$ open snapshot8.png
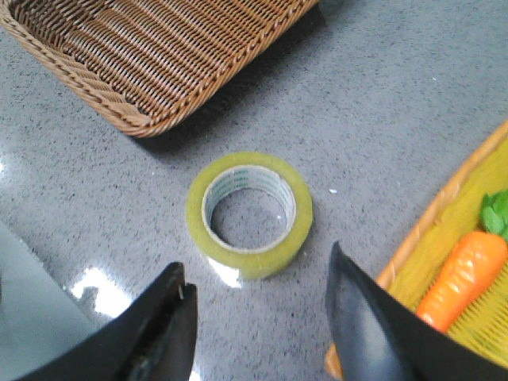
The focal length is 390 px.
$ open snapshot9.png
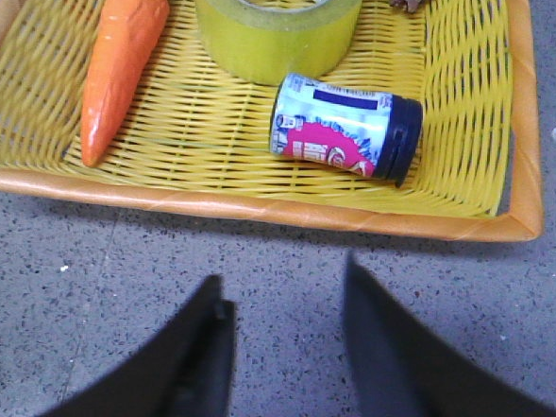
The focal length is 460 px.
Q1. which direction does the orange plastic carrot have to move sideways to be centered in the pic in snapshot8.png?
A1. left

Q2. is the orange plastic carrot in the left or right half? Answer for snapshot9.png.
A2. left

